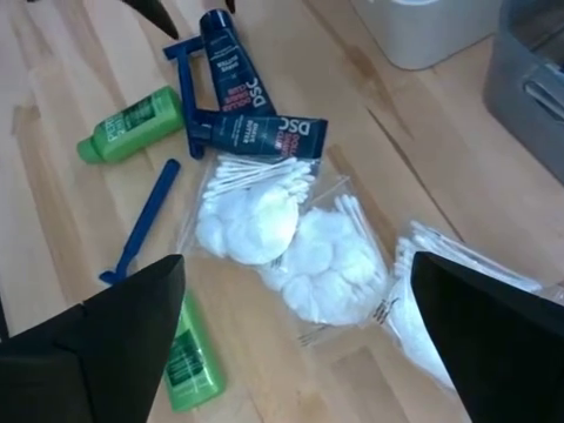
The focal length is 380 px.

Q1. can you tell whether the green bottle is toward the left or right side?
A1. Left

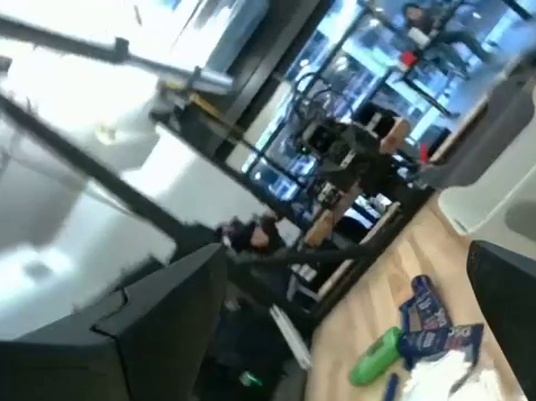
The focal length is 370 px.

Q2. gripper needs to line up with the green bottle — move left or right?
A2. Right

